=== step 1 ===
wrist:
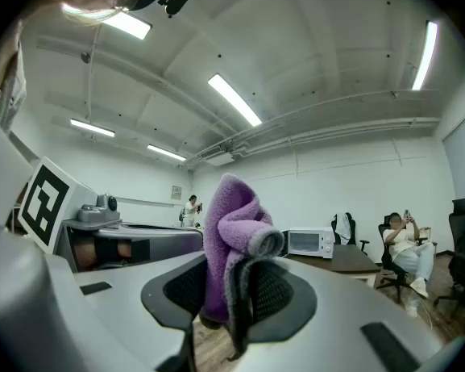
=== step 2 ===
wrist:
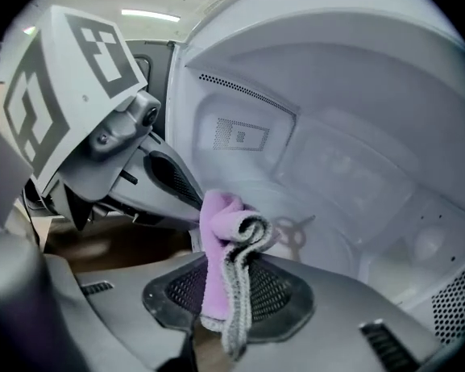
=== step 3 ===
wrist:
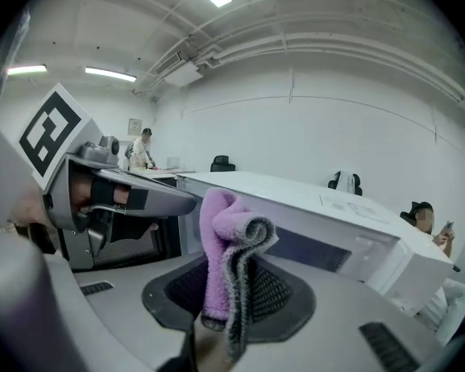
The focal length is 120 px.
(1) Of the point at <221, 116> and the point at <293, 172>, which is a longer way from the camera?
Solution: point at <221, 116>
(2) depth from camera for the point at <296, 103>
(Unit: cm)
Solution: 147
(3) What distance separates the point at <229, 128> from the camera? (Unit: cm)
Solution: 214
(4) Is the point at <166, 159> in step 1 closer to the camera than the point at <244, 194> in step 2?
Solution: no
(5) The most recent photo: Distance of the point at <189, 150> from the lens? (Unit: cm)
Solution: 279
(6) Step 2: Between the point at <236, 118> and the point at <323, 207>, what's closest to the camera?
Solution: point at <236, 118>
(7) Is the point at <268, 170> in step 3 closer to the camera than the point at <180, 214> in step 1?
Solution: yes
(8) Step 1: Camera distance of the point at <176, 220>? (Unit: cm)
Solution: 463
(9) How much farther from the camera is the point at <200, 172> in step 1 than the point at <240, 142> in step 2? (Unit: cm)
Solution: 497
